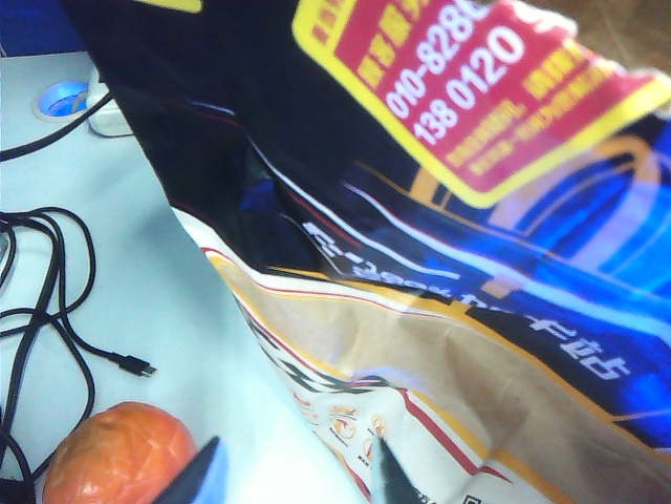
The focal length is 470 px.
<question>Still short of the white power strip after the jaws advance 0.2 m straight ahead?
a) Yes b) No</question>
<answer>a</answer>
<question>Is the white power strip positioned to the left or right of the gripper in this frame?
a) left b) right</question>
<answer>a</answer>
